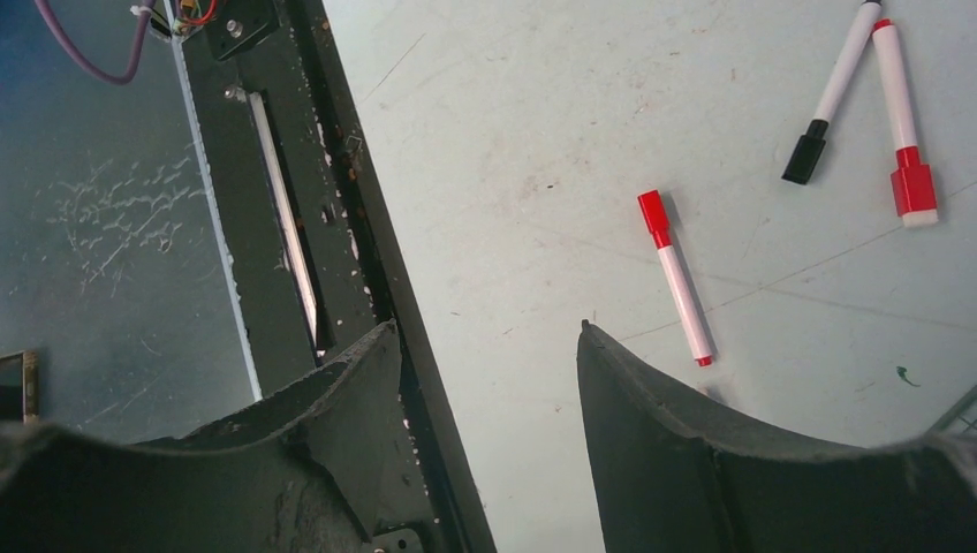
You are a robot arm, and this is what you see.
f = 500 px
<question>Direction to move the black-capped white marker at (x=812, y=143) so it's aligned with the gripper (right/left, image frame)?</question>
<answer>Left.</answer>
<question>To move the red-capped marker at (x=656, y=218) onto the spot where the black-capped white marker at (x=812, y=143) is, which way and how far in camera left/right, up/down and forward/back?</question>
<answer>Right: 77 mm; up: 38 mm; back: 25 mm.</answer>
